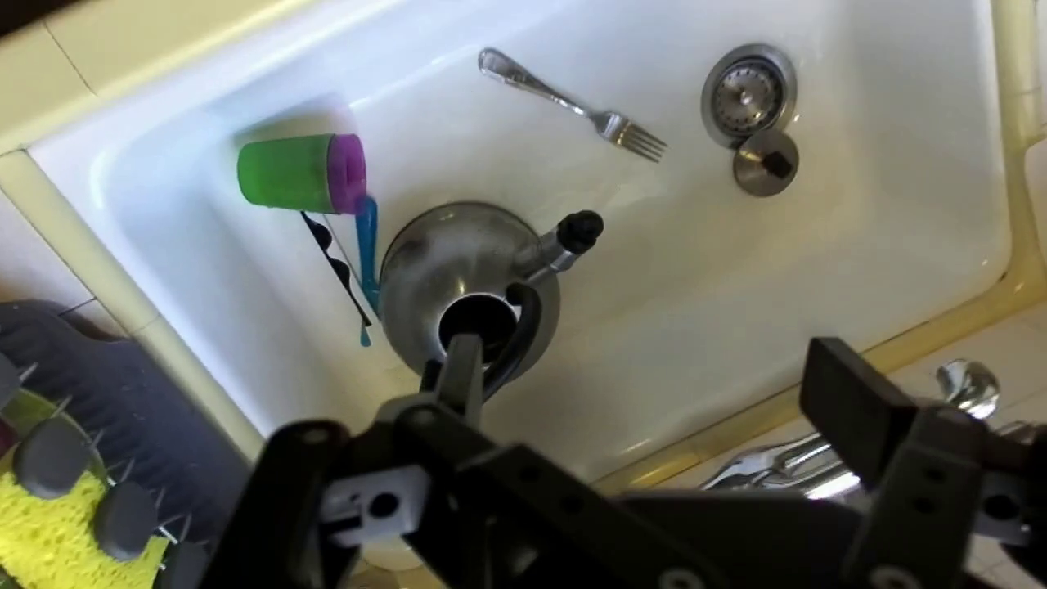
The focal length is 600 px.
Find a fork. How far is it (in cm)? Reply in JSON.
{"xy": [564, 103], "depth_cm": 62.1}
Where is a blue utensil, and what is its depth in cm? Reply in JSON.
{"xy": [366, 245], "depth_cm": 64.0}
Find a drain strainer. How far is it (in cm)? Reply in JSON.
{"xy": [747, 96], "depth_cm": 65.1}
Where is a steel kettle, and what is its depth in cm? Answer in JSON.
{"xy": [425, 263], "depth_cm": 58.6}
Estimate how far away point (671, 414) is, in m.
0.627
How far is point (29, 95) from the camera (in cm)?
38.4
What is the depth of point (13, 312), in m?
0.421
